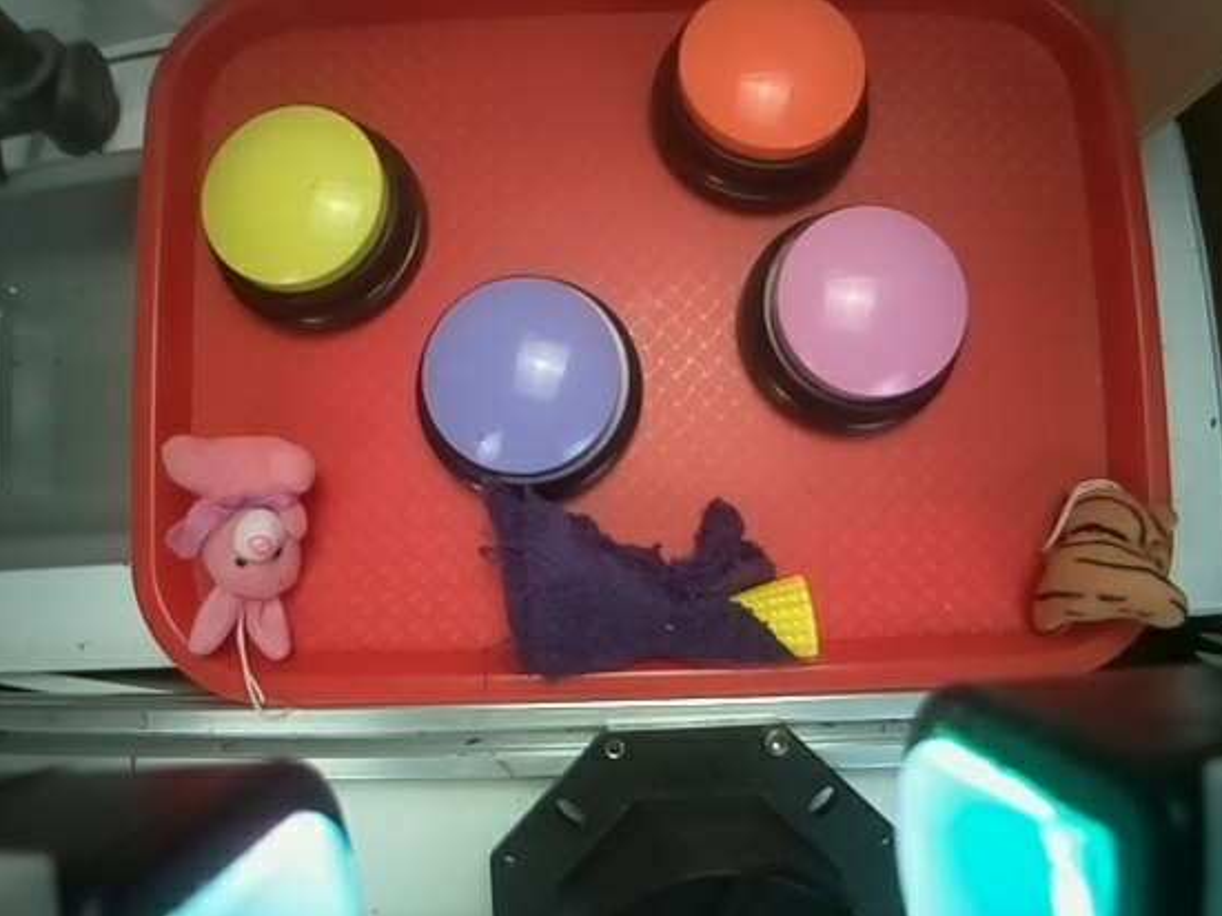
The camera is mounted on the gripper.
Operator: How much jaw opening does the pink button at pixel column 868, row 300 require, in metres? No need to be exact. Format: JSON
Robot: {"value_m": 0.07}
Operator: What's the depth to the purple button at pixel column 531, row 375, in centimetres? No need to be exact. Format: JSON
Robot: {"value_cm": 26}
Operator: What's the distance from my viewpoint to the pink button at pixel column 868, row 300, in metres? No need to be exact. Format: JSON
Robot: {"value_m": 0.26}
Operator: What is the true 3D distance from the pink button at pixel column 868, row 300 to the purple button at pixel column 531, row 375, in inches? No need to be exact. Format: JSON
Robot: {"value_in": 5}
